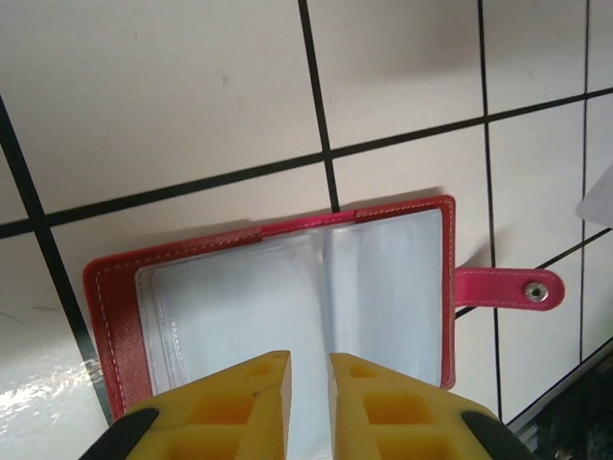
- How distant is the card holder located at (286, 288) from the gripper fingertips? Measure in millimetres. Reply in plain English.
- Measured at the fingertips, my distance to the card holder located at (286, 288) is 49 mm.
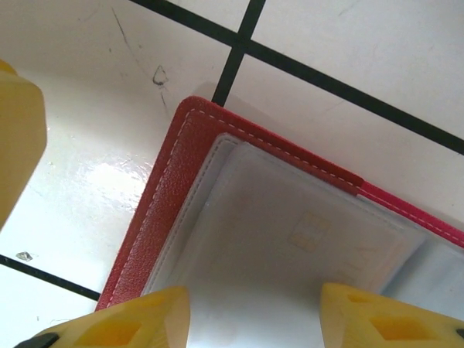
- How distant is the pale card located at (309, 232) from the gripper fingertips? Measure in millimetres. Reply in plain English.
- Measured at the fingertips, my distance to the pale card located at (309, 232) is 27 mm.
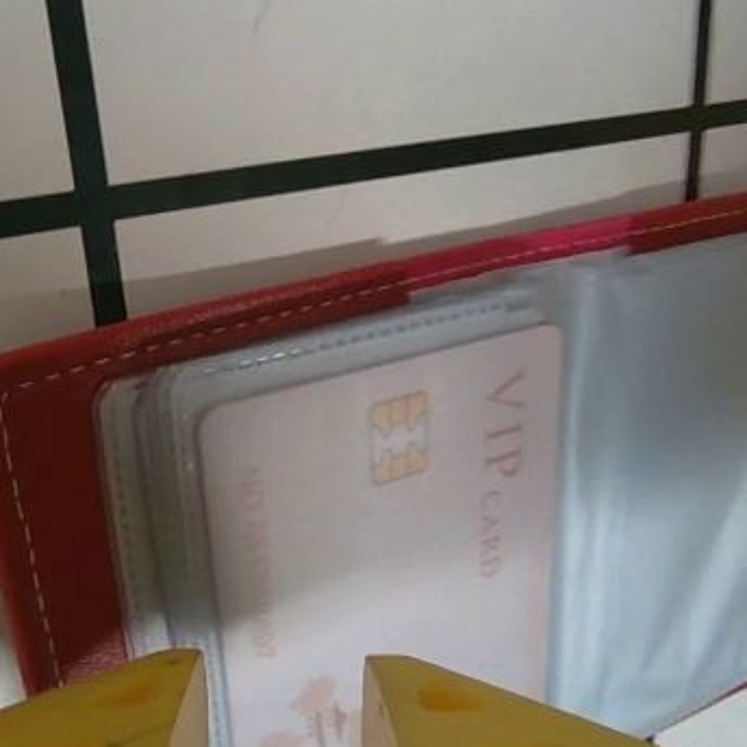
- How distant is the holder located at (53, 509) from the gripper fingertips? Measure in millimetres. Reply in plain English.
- Measured at the fingertips, my distance to the holder located at (53, 509) is 33 mm.
